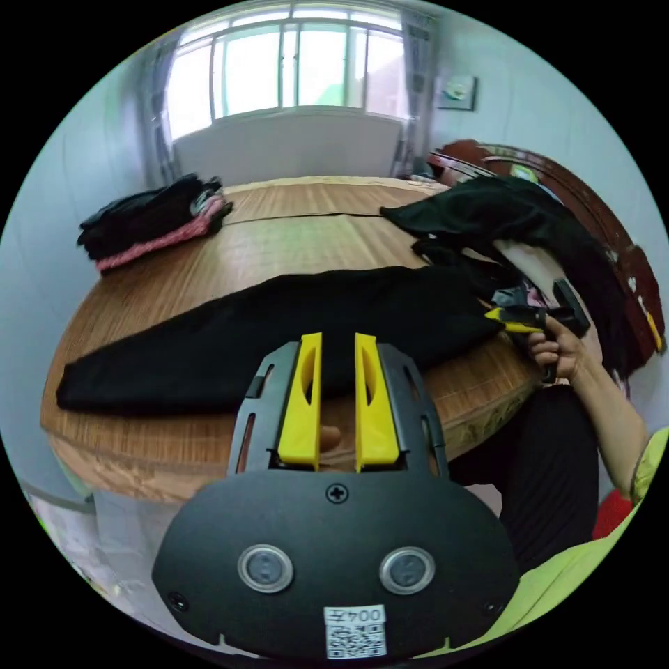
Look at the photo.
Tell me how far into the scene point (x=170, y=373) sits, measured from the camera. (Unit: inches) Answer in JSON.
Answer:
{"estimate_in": 7.9}
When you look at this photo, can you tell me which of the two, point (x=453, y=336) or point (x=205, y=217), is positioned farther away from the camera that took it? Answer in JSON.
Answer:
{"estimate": "point (x=205, y=217)"}
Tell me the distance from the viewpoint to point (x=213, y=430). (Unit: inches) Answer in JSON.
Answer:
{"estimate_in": 7.9}
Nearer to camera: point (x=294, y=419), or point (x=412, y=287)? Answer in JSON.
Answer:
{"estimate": "point (x=294, y=419)"}
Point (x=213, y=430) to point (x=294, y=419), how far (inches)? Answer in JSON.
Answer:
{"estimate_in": 8.1}
